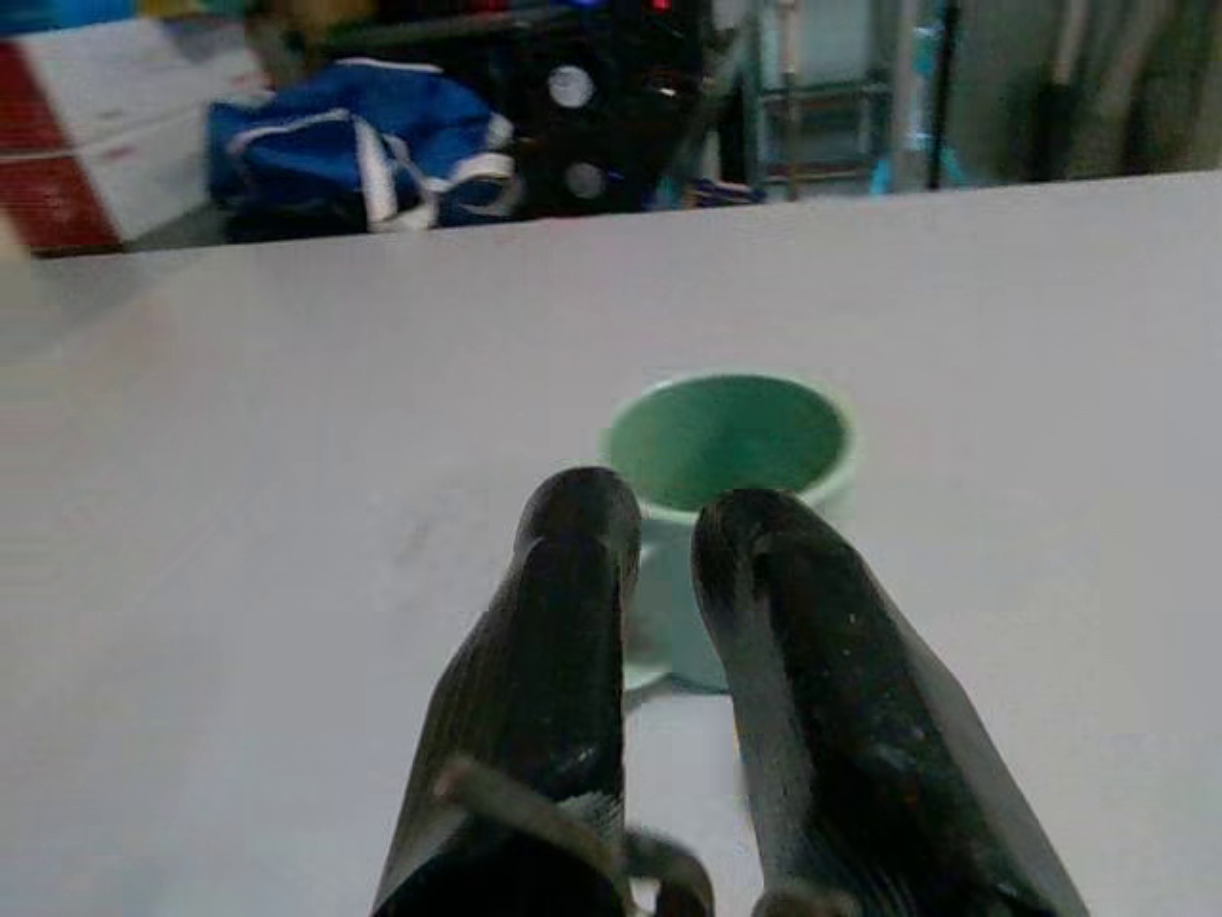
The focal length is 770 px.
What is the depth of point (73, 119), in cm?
82.8
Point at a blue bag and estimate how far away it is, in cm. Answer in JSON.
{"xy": [384, 144], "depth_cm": 80.1}
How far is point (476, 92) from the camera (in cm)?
102.6
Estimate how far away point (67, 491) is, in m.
0.422
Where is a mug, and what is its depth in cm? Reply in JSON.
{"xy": [697, 438], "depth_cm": 27.0}
